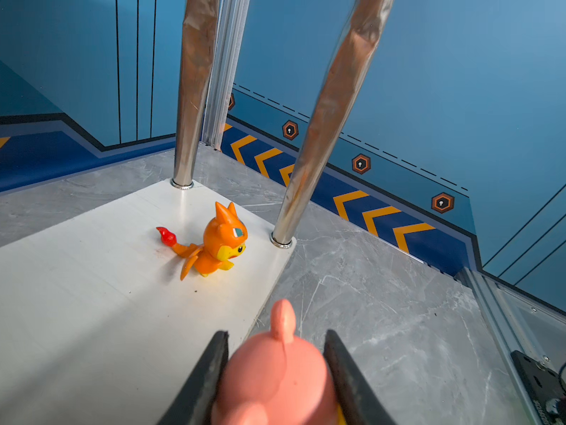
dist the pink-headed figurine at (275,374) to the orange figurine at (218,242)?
14.3 cm
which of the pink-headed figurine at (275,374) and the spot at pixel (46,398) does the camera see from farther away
the spot at pixel (46,398)
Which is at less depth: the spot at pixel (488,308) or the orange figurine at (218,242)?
the orange figurine at (218,242)
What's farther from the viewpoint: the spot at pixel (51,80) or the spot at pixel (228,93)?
the spot at pixel (228,93)
